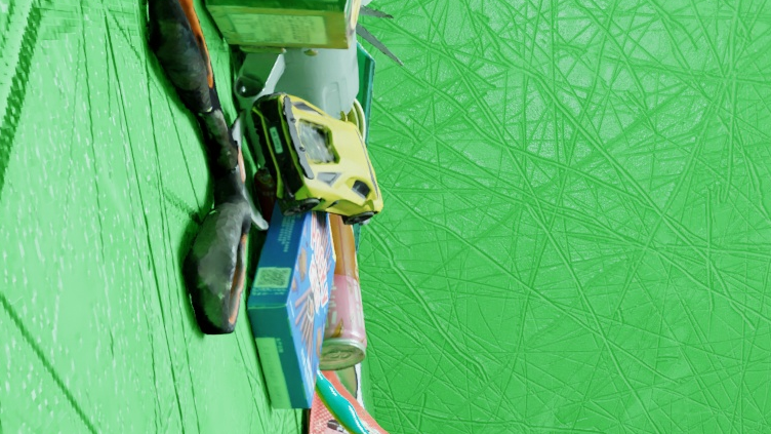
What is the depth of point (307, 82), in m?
0.61
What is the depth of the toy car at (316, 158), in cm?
59.1
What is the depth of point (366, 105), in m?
0.89
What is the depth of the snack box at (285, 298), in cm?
60.6
